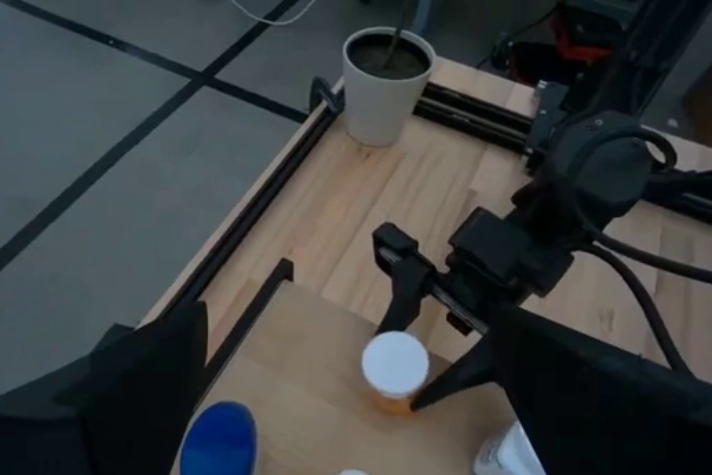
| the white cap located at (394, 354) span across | 44 millimeters |
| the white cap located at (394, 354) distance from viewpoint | 307 millimeters |
